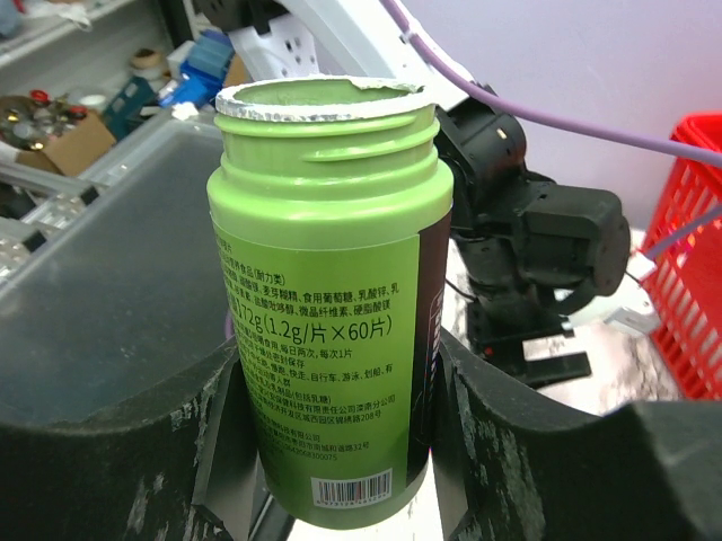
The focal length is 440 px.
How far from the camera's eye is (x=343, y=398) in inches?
3.52

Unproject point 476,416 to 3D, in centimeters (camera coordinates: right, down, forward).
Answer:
(2.0, 2.5, 7.8)

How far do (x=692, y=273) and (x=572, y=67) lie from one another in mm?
305

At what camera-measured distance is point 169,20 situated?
2.186m

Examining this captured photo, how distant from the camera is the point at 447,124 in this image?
0.302m

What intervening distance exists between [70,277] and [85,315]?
0.275 ft

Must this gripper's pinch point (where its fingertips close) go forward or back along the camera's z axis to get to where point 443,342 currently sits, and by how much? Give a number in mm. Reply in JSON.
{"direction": "back", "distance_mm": 31}

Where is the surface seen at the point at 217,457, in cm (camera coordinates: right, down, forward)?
(-3.0, 3.8, 9.0)

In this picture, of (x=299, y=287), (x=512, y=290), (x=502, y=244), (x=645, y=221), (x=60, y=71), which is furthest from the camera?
(x=60, y=71)

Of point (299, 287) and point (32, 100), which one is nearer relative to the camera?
point (299, 287)

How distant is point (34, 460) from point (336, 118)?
2.19 inches

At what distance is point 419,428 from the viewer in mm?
106

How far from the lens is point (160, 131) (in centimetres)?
88.1

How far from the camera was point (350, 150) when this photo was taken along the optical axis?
6.8cm

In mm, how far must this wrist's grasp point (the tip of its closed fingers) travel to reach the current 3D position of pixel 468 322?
301

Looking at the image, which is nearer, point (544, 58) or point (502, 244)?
point (502, 244)

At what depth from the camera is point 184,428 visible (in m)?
0.075

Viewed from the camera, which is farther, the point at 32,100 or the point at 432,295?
the point at 32,100

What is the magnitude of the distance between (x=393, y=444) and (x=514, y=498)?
0.044 m

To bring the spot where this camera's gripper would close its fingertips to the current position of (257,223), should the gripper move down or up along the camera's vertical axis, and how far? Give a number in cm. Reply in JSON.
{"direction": "up", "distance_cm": 2.8}

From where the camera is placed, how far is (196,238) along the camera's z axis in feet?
2.237

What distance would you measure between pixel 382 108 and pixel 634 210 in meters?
0.749

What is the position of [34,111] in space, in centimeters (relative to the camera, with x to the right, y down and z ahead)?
(-132.8, -65.2, 176.3)

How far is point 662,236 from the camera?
1.584 feet

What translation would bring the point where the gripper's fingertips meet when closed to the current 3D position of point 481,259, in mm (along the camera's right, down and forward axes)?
(99, -30, 202)

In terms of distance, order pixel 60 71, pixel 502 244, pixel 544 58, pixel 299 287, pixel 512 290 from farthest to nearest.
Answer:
pixel 60 71, pixel 544 58, pixel 512 290, pixel 502 244, pixel 299 287

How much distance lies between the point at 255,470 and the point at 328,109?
0.099 metres
